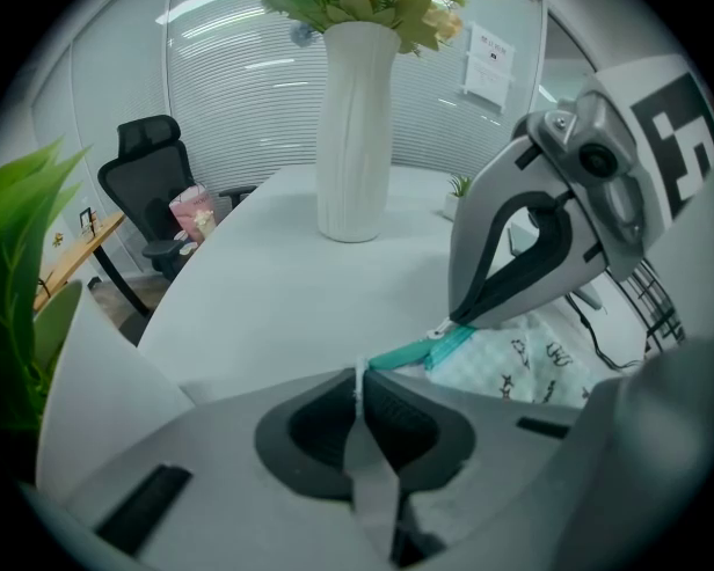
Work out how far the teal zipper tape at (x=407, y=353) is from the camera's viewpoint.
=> About 105mm
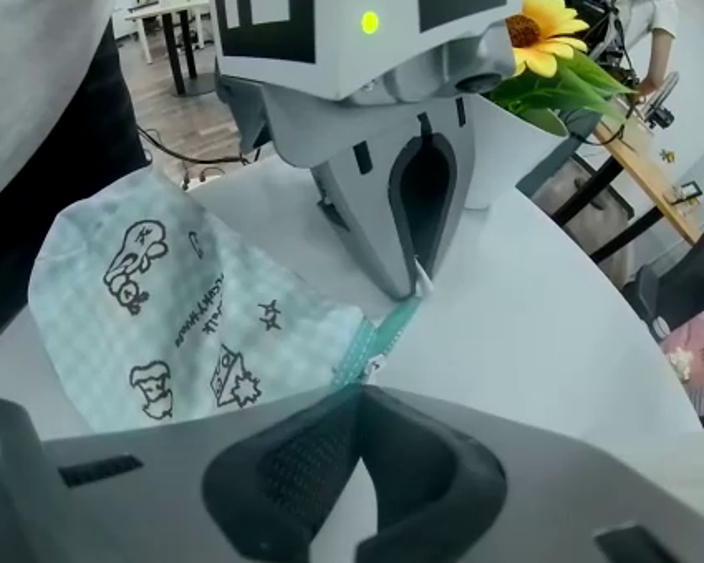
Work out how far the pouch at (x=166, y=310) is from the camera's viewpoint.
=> About 91mm
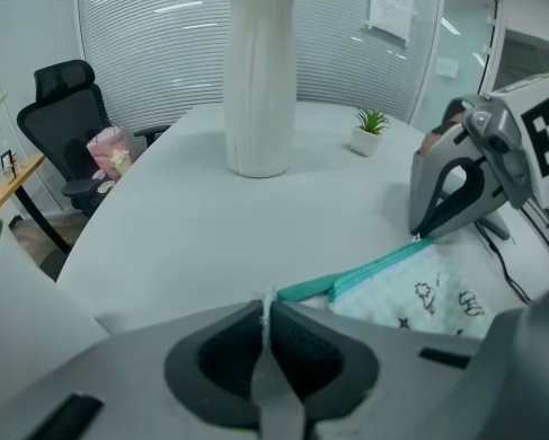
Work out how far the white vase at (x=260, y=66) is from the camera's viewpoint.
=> About 129mm
